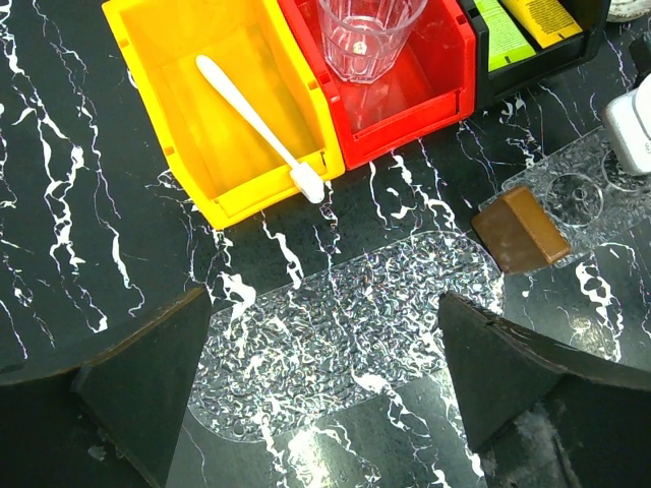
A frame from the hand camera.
forward reach from fingertips to the red bin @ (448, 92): 9 inches
TCP advance needed to reach the white toothbrush: 8 inches
L/R of the white toothbrush w.r.t. gripper: Left
the red bin L/R of the gripper: Right
finger-to-green toothpaste tube gap: 12 inches
